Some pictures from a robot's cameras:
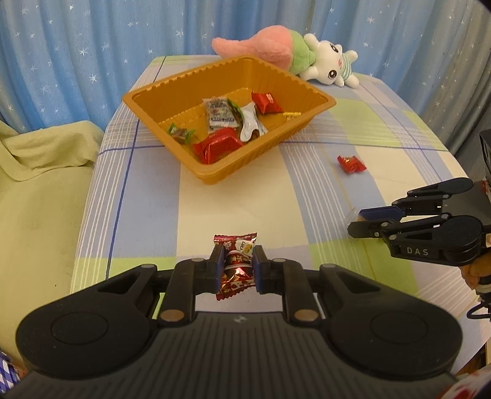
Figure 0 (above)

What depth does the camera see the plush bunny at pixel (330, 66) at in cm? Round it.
approx. 47 centimeters

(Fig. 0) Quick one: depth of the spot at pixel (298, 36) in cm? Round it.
approx. 44 centimeters

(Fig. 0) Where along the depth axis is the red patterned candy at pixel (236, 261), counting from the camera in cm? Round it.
approx. 14 centimeters

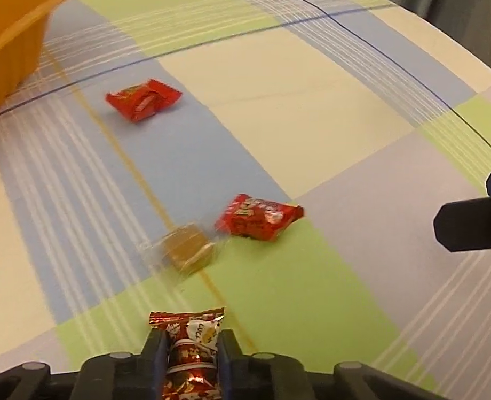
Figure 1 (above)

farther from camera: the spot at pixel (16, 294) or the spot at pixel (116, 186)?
the spot at pixel (116, 186)

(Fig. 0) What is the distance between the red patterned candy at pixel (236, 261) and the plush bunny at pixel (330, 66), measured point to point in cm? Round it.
approx. 54 centimeters

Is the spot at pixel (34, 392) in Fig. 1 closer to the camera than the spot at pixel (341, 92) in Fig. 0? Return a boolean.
true

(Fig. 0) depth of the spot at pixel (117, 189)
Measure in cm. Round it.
approx. 27 centimeters

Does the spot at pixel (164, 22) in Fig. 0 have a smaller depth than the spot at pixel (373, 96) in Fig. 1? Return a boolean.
false

